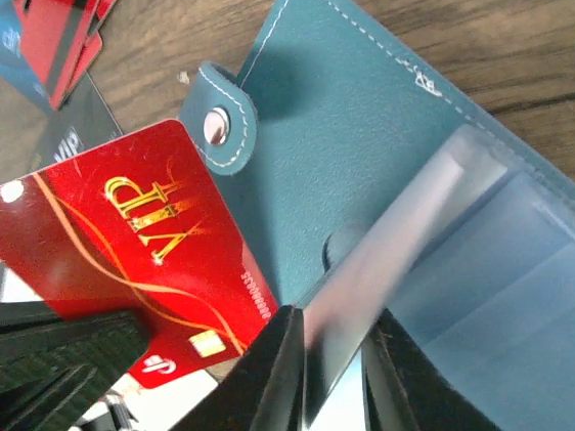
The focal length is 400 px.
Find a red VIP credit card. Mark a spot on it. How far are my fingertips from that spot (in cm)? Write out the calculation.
Where the fingertips would meet: at (332, 329), depth ~ 9.5 cm
Red VIP credit card: at (124, 225), depth ~ 10.1 cm
Ahead = object depth - fingertip depth = 10.1 - 9.5 = 0.6 cm
Right of the fingertips ~ -5.3 cm
Down from the fingertips ~ -2.4 cm
Straight-line distance = sqrt(ahead**2 + right**2 + down**2) = sqrt(0.6**2 + (-5.3)**2 + (-2.4)**2) = 5.8 cm
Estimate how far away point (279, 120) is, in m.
0.116
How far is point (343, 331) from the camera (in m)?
0.085
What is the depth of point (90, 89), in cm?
19.0
